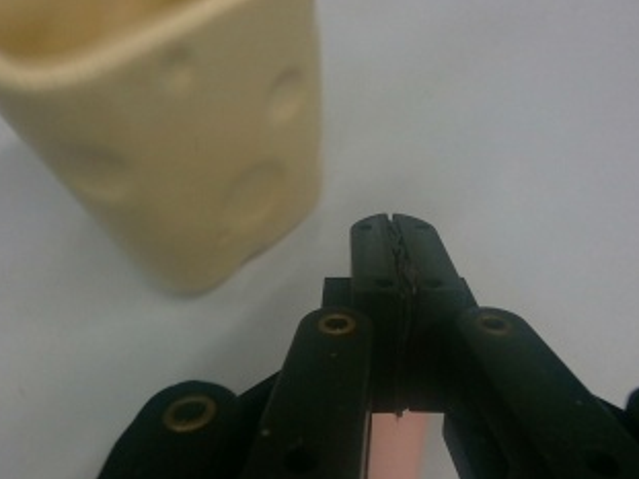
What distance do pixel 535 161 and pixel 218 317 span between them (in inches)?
6.28

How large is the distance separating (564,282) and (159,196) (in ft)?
0.513

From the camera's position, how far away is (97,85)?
88 millimetres

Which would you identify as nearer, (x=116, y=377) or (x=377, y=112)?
(x=116, y=377)

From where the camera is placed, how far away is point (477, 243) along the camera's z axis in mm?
187

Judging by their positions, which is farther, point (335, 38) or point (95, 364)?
point (335, 38)

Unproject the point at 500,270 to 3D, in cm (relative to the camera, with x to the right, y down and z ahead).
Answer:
(7.5, 1.3, 18.0)

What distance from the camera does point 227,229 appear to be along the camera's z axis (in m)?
0.151

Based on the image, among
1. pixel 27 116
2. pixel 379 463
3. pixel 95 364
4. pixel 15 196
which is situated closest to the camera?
pixel 27 116

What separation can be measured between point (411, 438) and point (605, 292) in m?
0.099

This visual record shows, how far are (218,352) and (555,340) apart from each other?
129 mm

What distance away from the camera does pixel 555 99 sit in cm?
22.3

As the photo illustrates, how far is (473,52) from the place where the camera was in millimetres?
241

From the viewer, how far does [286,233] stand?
19.2cm

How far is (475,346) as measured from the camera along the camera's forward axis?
0.060 meters

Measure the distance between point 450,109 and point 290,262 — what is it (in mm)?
114

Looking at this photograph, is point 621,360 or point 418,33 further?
point 418,33

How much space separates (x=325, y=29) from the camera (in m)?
0.252

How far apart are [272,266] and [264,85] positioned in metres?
0.084

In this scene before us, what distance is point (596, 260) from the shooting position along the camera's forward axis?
0.181m

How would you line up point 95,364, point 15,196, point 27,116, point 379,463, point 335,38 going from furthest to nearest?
1. point 335,38
2. point 15,196
3. point 95,364
4. point 379,463
5. point 27,116

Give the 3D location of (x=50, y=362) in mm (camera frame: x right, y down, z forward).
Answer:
(-99, 46, 170)

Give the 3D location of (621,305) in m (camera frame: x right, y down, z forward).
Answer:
(0.122, 0.027, 0.171)
